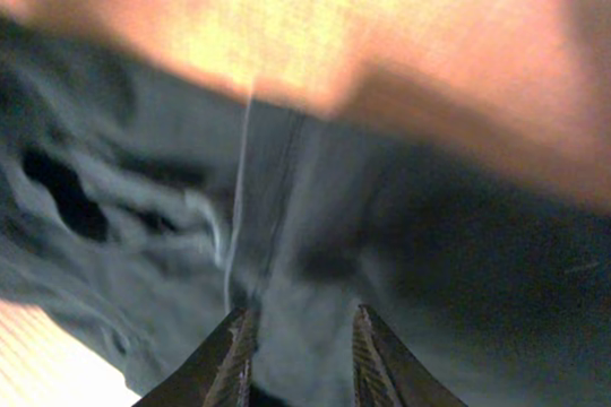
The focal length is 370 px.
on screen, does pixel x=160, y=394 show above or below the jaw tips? Below.
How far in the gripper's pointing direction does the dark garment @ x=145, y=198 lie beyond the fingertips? Around 9.3 cm.
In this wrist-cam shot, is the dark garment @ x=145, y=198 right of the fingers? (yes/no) No.
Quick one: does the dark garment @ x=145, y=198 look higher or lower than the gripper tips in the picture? Higher.
